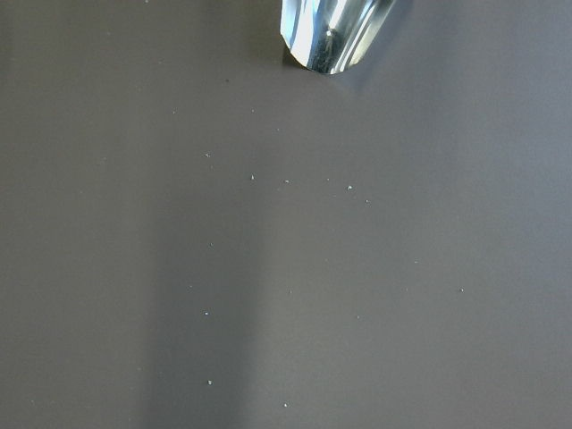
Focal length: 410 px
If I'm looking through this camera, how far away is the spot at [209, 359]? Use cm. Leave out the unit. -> 35
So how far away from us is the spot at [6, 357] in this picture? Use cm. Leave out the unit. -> 36
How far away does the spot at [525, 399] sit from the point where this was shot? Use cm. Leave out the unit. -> 33
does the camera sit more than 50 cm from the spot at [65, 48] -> no
